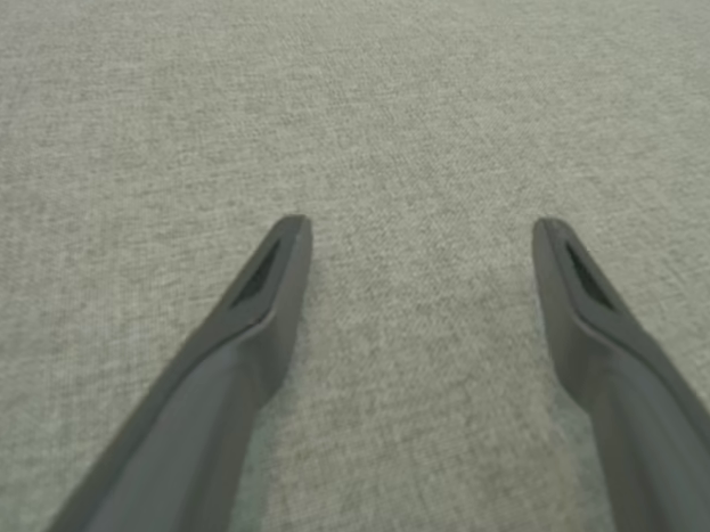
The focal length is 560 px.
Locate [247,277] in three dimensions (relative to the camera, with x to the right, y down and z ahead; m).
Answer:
(-0.017, 0.002, 0.090)

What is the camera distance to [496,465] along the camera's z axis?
0.085 meters

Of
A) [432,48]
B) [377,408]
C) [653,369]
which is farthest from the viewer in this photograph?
[432,48]

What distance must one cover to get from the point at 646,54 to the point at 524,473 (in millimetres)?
157

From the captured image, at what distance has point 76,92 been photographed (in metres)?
0.148

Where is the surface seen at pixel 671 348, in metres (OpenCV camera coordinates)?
(0.058, 0.015, 0.098)

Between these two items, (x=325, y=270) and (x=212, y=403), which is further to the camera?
(x=325, y=270)

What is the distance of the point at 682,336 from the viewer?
100mm

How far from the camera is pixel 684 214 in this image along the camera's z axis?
12.1cm

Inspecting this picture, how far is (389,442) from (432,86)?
10.6cm

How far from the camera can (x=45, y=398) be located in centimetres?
9.1

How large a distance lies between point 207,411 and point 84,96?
0.366 ft

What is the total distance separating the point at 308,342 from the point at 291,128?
6.4cm

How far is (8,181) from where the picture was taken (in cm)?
12.3

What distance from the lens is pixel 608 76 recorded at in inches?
6.42

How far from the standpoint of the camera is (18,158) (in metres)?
0.128

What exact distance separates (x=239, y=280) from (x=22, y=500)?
0.041m

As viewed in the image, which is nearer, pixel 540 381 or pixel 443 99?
pixel 540 381

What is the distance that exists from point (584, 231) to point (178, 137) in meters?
0.097

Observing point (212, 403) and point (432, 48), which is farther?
point (432, 48)

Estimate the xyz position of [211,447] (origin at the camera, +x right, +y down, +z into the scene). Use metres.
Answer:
(-0.017, 0.021, 0.070)

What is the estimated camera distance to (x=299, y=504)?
8.1 cm

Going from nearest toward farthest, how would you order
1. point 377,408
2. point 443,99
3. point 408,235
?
point 377,408 → point 408,235 → point 443,99
